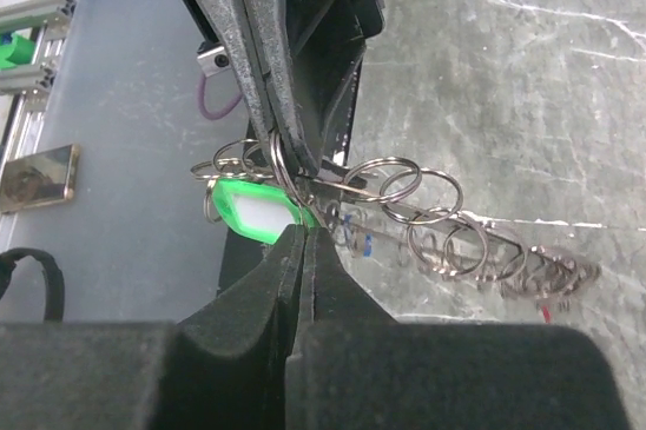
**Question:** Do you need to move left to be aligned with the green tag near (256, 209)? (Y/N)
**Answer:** Y

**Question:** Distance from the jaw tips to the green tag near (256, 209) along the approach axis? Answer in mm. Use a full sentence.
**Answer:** The gripper's remaining advance to be level with the green tag near (256, 209) is 16mm.

